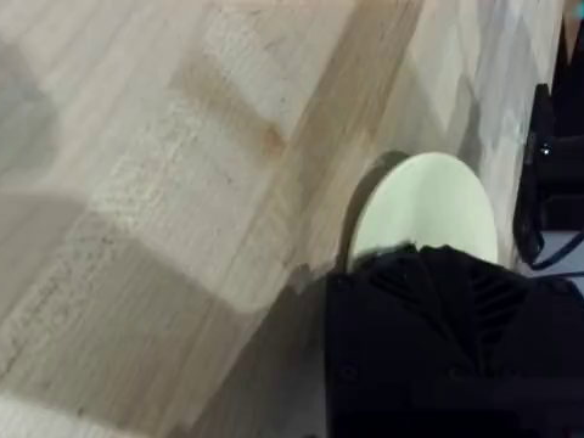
[INFO] the surface at (50, 45) distance to camera (centimetres): 9.8
[INFO] farther from viewpoint the surface at (402, 112) vs the surface at (54, 276): surface at (402, 112)
[INFO] 3D distance between the surface at (40, 50) and the surface at (402, 112) (centimetres): 17.1
[INFO] the surface at (156, 235)/the surface at (10, 363) closer to camera: surface at (10, 363)
[INFO] spatial distance the surface at (156, 235) to the surface at (10, 363) (centimetres): 4.1
[INFO] the surface at (40, 50) depth estimate (centimetres): 9.7
[INFO] measured depth of the surface at (83, 104) (centimetres): 10.3
